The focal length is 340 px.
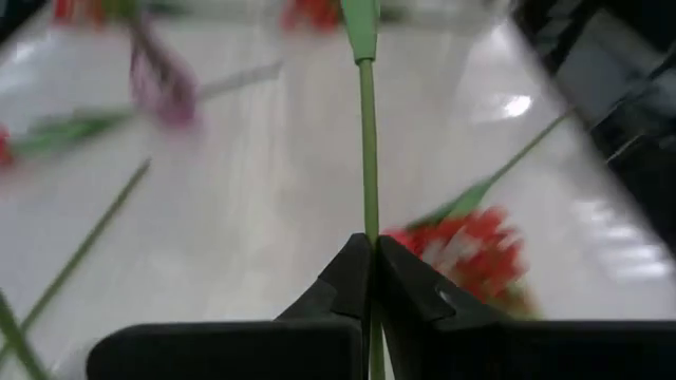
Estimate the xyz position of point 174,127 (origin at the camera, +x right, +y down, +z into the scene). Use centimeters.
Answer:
(-17.7, -7.0, 36.1)

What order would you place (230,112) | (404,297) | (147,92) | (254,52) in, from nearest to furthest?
(404,297)
(147,92)
(230,112)
(254,52)

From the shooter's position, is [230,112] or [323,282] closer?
[323,282]

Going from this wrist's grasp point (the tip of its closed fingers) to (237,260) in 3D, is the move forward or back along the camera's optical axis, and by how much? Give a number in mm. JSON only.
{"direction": "forward", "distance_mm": 156}

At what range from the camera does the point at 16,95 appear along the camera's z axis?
0.386 m

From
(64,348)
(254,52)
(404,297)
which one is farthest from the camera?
(254,52)

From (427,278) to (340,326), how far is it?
0.144 ft

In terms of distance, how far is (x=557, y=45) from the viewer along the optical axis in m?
0.687

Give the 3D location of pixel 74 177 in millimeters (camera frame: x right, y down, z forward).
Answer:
(-248, -14, 314)

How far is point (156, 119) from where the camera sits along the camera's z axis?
0.367m

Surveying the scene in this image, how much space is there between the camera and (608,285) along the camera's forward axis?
0.841ft

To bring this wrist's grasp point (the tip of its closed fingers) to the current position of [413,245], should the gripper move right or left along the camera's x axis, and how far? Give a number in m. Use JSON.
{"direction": "right", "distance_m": 0.041}

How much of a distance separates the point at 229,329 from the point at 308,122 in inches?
13.70

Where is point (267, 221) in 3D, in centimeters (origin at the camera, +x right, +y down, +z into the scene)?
(-6.2, 2.4, 29.0)

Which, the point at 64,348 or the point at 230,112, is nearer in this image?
the point at 64,348

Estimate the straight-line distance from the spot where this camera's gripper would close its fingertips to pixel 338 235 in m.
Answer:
0.174

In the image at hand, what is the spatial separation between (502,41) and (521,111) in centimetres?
15.9

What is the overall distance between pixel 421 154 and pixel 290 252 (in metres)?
0.165

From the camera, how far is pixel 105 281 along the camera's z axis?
25.2 cm

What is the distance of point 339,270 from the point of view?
0.259 feet

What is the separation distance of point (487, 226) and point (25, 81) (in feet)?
1.725

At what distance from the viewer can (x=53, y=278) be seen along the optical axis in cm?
25.1

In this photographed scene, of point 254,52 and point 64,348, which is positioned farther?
point 254,52

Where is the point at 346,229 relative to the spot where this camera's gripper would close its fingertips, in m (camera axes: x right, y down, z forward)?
(-0.006, 0.011, 0.176)

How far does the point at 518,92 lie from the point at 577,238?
0.209 metres

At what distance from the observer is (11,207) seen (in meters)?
0.292

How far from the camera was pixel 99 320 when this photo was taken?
23.4 cm
